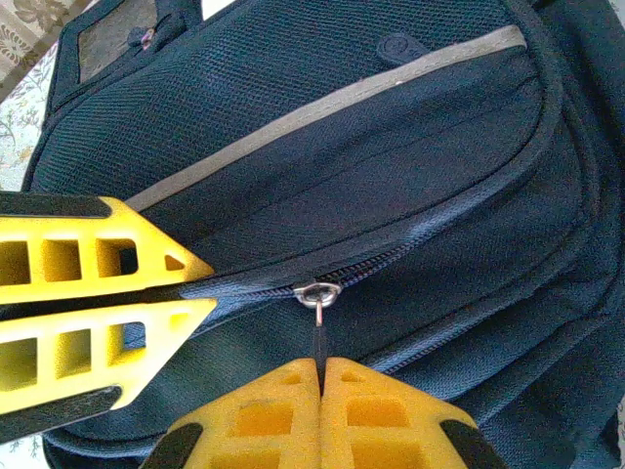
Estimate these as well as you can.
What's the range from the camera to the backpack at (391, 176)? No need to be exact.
About 12cm.

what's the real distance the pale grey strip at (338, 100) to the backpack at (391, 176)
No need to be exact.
About 4cm.

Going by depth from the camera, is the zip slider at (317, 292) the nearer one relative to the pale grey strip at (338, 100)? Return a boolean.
True

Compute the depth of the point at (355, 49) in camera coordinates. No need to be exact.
About 14cm.

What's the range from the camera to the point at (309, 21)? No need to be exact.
About 15cm.

